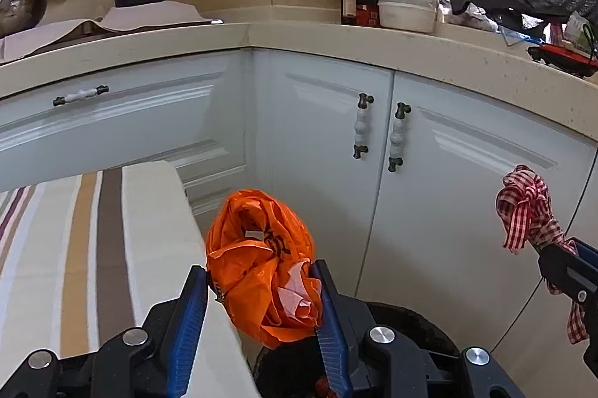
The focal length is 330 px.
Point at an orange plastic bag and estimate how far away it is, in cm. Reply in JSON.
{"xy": [271, 300], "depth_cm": 10.1}
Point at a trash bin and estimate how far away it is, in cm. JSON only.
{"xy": [286, 372], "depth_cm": 40.8}
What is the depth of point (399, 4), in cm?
75.0
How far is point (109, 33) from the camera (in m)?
0.58
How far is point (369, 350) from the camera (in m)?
0.07
